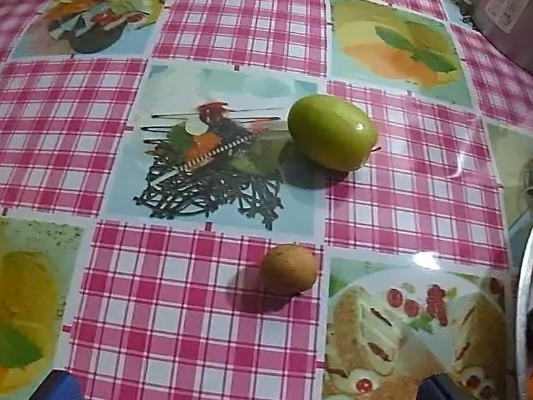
[request] Am I right that the round green fruit @ (331, 132) is wider than 10 cm?
Options: No | Yes
[reply] No
[request] what's the real distance the round green fruit @ (331, 132) to the small brown fruit @ (288, 269)
Options: 53 cm | 14 cm | 8 cm | 28 cm
[reply] 8 cm
[request] the small brown fruit @ (288, 269) how wide
Answer in centimeters.
[reply] 3 cm
